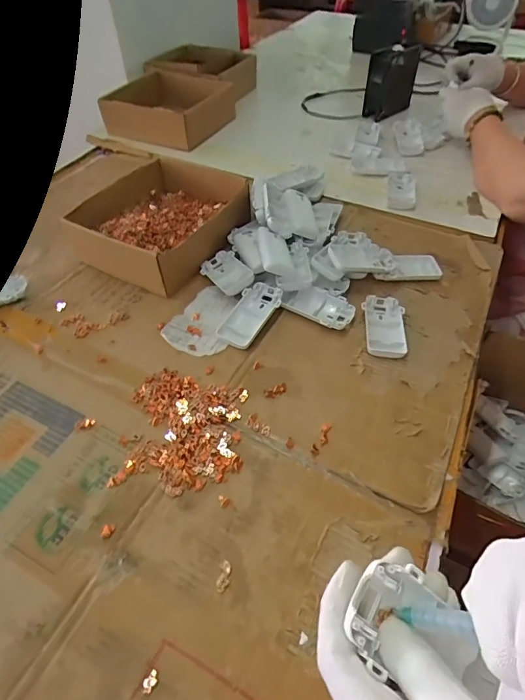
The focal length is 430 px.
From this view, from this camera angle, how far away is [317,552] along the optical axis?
36.5 centimetres

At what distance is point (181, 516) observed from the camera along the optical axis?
381 millimetres

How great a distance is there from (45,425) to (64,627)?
0.617 feet

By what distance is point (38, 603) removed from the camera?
33.8 centimetres

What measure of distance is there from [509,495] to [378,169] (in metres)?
0.570

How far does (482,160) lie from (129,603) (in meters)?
0.770

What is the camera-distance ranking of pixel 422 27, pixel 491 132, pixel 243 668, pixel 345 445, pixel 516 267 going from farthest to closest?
pixel 422 27 → pixel 516 267 → pixel 491 132 → pixel 345 445 → pixel 243 668

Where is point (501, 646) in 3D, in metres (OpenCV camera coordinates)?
(0.091, 0.113, 0.165)

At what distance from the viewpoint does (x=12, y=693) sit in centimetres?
30.2

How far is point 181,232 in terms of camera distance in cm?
59.1

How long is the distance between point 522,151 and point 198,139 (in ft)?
1.781

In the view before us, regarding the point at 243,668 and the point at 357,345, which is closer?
the point at 243,668

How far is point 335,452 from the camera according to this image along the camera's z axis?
0.423 metres

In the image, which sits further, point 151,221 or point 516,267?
point 516,267

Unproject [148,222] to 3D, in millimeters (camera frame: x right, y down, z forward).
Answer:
(-155, -173, 586)

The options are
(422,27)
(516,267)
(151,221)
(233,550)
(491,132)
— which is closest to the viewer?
(233,550)

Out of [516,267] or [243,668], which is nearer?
[243,668]

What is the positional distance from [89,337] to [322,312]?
284 millimetres

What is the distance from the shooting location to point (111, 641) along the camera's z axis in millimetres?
323

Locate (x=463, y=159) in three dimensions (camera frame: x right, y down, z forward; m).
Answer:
(0.347, -0.328, 0.744)

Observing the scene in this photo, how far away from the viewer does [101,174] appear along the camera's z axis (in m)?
0.788

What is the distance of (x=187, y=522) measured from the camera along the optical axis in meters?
0.378

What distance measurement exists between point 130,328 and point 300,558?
1.065ft
